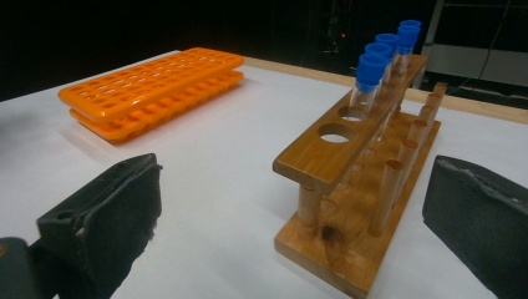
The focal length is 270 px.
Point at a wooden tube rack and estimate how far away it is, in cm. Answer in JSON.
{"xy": [325, 239], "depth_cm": 18.7}
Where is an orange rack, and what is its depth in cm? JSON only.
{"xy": [128, 100], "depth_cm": 32.1}
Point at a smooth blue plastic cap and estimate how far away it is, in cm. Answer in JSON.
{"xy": [391, 41], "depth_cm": 19.4}
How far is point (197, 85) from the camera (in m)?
0.41
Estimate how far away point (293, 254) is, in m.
0.19
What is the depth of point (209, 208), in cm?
23.7
